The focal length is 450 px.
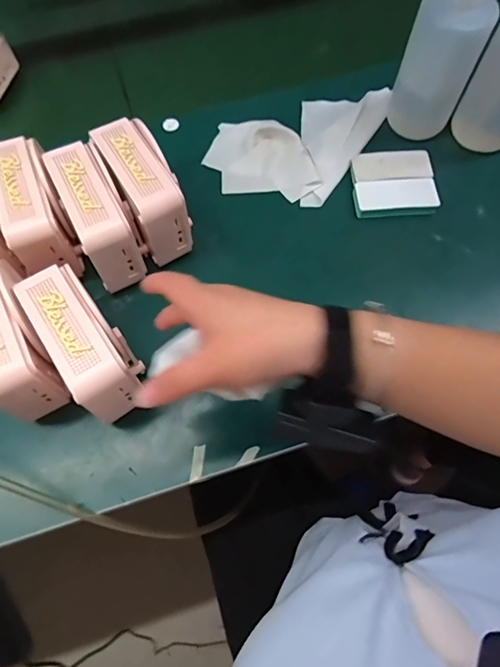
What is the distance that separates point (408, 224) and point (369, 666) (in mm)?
416

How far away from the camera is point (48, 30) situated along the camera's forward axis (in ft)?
2.23

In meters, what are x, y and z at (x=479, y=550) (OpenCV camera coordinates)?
(0.140, 0.132, 0.272)

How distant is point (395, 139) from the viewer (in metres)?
0.55

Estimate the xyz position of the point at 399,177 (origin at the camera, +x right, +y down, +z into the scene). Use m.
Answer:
(0.172, -0.179, 0.512)

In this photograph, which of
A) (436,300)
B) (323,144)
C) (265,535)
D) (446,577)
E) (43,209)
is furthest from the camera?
(265,535)

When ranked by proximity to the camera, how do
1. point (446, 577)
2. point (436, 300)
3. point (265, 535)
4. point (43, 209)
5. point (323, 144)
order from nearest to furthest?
1. point (446, 577)
2. point (43, 209)
3. point (436, 300)
4. point (323, 144)
5. point (265, 535)

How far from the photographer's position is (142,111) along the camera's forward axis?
589 mm

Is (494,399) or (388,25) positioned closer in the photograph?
(494,399)

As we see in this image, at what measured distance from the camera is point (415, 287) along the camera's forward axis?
0.50 metres

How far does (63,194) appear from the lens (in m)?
0.41

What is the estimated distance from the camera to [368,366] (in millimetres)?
281

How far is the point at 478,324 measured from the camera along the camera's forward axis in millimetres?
481

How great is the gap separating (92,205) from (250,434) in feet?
0.84

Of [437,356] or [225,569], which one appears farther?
[225,569]

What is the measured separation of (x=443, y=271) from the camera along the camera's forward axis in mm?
495

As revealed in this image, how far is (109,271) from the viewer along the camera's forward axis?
1.431ft

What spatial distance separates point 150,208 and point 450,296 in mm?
329

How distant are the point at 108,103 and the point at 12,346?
403 millimetres

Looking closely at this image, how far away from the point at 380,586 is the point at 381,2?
26.77 inches

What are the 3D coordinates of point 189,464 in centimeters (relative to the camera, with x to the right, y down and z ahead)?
(-5.6, 12.2, 41.6)

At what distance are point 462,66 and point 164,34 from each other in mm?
443

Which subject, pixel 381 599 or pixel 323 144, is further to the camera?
pixel 323 144
